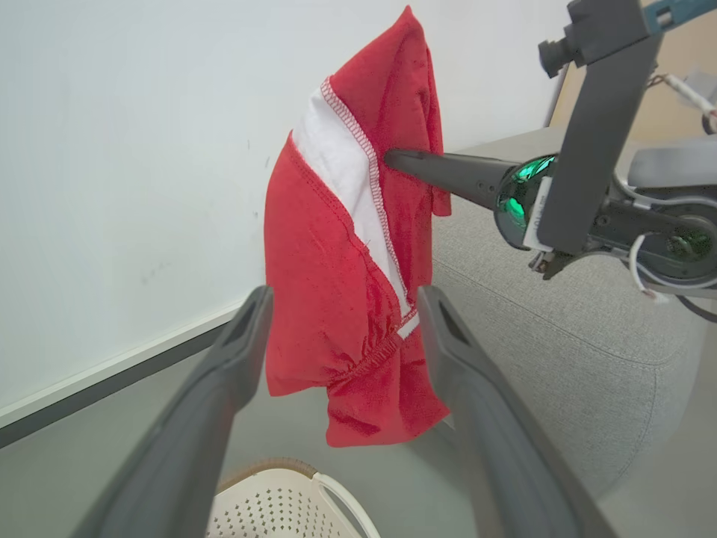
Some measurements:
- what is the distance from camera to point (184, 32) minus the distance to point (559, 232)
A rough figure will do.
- 252 mm.
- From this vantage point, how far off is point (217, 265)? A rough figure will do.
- 655 mm.
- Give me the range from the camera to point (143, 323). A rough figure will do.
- 596 mm.
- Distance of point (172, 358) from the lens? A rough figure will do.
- 663 mm.
